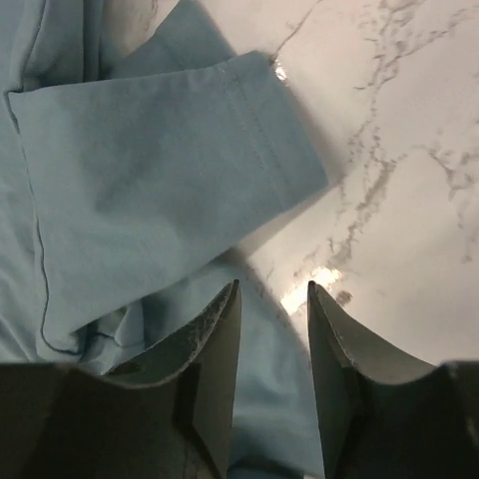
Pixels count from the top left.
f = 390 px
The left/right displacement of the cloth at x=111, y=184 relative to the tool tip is 7.2 cm to the left.
